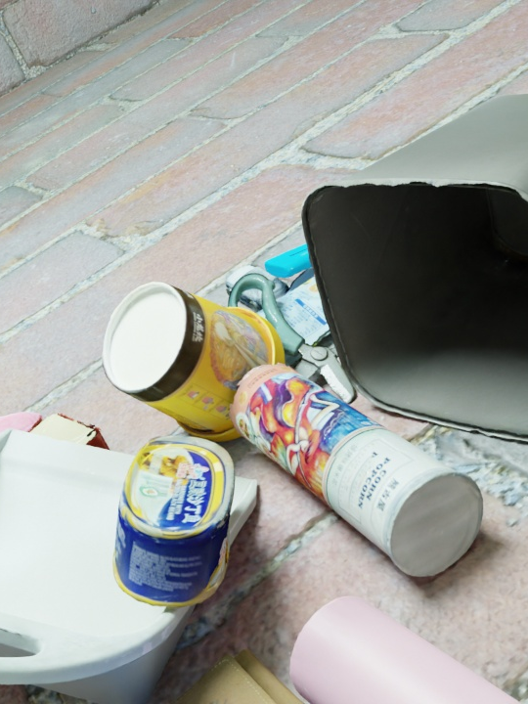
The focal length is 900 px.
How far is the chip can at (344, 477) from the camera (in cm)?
63.6
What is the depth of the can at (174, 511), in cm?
57.9
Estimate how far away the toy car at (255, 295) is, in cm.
93.4
